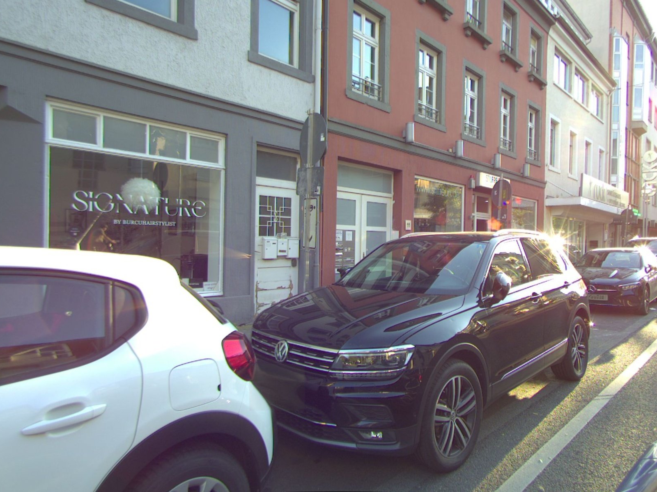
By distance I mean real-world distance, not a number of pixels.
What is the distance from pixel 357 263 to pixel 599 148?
72.6 feet

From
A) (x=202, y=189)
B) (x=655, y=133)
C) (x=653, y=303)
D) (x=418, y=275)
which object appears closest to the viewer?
(x=418, y=275)

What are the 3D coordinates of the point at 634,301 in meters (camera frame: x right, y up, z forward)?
(6.50, -1.13, 8.52)

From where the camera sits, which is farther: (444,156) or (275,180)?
(444,156)

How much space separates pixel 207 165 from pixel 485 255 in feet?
15.2

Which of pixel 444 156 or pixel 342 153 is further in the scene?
pixel 444 156

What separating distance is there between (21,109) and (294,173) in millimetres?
4357

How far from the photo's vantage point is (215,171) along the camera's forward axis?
6.95 metres

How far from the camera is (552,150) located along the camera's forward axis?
1714 centimetres

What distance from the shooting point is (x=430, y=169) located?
10454 millimetres

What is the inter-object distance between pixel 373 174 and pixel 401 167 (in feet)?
2.48

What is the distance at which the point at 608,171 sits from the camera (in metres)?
22.2

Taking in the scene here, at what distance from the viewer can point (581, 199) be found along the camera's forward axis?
15.2 m

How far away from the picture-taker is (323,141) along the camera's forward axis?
15.3ft

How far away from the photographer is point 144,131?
5.89 metres

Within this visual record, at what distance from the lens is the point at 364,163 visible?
30.1 ft

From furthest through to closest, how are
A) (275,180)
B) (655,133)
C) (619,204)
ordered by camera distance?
(655,133)
(619,204)
(275,180)

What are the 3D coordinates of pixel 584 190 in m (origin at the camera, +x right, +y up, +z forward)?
(9.85, 2.04, 15.40)

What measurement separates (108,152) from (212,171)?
1.81 meters

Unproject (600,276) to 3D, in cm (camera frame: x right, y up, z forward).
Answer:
(606, -66, 892)

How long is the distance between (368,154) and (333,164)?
1086 mm

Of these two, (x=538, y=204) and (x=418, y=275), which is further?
(x=538, y=204)

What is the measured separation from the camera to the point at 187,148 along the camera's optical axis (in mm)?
6227
